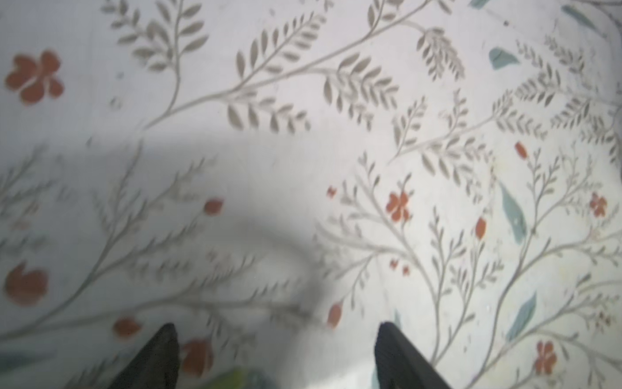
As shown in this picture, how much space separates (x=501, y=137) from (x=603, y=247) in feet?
0.295

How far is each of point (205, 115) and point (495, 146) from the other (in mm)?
146

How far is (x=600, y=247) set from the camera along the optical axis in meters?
0.191

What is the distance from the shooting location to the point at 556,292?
0.173 metres

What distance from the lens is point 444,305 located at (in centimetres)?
14.3

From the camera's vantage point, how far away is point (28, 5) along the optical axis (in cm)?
8.3

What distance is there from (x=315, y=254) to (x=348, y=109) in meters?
0.059

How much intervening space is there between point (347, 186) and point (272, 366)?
6.9 centimetres

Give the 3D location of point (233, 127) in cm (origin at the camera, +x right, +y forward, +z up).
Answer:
(-3.0, 10.9, 2.4)

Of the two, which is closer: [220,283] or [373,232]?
[220,283]

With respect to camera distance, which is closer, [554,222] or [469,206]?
[469,206]

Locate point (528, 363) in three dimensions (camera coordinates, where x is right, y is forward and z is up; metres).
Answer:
(0.102, 0.161, -0.074)

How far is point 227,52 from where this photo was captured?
0.109m

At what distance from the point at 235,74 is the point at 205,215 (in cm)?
5.2

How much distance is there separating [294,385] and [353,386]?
24 millimetres

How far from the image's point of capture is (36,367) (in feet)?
0.267

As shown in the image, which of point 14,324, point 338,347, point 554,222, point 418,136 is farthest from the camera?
point 554,222

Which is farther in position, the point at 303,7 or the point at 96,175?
the point at 303,7

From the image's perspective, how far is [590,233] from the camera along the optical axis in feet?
0.619

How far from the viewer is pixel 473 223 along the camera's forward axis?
15.4 centimetres

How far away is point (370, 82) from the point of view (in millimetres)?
136

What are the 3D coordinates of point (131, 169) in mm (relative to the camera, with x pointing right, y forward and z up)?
(-61, 94, 8)

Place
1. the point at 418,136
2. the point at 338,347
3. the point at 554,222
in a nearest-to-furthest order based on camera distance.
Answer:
the point at 338,347 < the point at 418,136 < the point at 554,222
